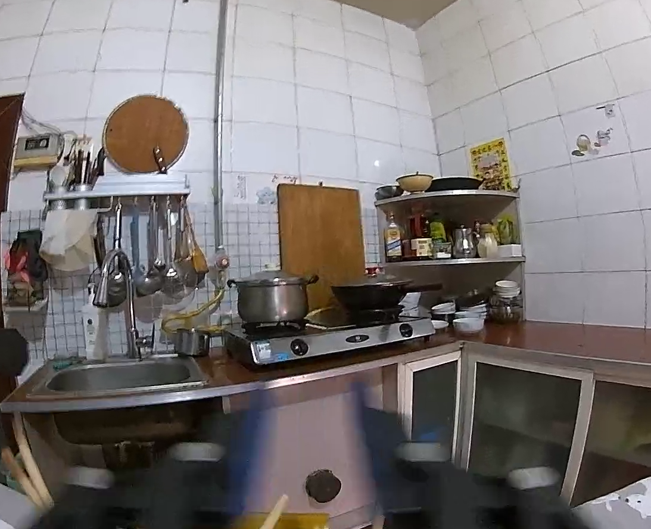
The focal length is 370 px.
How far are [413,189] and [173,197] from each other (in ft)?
3.555

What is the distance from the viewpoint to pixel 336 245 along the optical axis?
171.6 cm

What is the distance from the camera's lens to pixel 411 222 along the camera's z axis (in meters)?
1.783

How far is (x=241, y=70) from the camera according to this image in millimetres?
1555

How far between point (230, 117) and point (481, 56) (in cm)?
145.5

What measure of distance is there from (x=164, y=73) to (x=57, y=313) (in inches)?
44.26

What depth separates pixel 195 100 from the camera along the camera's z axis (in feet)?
4.742

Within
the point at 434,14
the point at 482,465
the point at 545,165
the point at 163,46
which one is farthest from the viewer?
the point at 434,14

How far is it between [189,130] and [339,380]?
1167mm

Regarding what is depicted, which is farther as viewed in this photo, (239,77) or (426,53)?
(426,53)

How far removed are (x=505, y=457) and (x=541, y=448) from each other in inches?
7.26

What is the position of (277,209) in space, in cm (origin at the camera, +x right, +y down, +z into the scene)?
(-20.9, -24.5, 160.6)

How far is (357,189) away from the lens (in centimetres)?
182.4

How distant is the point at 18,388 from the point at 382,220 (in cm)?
172.8

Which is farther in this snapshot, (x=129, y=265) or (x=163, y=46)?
(x=163, y=46)

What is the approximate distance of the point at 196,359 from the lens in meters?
1.193

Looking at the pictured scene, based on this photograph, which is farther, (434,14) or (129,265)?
(434,14)

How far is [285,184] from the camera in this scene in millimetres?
1616

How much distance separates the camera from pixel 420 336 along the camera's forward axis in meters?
1.292

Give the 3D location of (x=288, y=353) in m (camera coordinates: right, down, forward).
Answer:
(-0.106, 0.257, 1.039)

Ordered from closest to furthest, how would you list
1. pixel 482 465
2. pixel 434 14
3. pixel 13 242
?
pixel 13 242
pixel 482 465
pixel 434 14

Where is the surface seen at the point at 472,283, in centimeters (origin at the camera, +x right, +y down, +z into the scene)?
(79.0, 9.2, 186.1)

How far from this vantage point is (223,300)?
144.6cm
